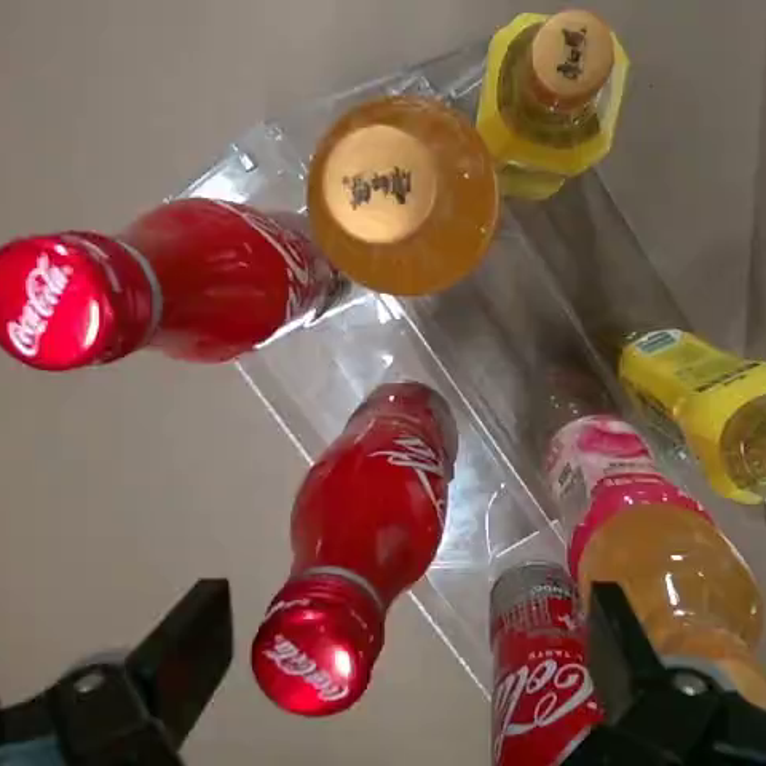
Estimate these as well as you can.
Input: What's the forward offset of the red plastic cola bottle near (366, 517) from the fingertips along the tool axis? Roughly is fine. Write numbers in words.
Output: one inch
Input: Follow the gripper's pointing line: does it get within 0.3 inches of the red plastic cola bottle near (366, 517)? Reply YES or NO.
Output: NO
